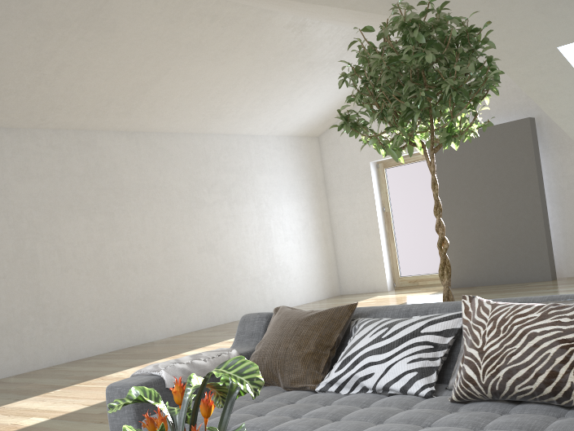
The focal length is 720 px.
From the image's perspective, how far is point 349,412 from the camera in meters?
2.44

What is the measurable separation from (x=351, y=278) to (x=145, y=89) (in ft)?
17.0

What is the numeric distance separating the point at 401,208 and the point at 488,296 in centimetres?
323

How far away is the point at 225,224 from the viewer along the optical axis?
10.7 metres

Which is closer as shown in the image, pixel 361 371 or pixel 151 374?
pixel 361 371

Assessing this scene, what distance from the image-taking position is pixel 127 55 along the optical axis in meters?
8.07

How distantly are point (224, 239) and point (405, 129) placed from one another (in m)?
7.61

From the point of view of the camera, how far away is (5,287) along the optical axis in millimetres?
8060

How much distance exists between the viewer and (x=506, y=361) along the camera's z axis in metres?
2.19

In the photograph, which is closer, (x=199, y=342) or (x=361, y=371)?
(x=361, y=371)

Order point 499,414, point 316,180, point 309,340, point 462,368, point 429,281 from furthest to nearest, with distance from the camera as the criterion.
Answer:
point 316,180 > point 429,281 > point 309,340 > point 462,368 > point 499,414

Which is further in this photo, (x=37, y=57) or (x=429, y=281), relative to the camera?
(x=429, y=281)

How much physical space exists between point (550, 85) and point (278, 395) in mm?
5835

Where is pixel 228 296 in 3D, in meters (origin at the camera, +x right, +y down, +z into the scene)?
(-0.86, 1.19, 10.52)

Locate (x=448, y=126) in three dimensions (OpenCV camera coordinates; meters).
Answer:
(0.69, -0.38, 3.10)

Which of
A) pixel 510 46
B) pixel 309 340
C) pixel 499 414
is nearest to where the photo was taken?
pixel 499 414

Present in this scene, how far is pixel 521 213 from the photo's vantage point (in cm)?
994

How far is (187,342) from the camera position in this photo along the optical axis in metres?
8.71

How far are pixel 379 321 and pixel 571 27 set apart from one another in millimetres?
4815

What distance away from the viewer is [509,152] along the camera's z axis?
32.9 feet

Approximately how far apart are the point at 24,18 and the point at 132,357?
368 centimetres

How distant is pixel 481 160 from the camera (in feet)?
33.8

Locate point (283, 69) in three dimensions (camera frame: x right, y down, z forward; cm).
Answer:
(-4, -196, 986)
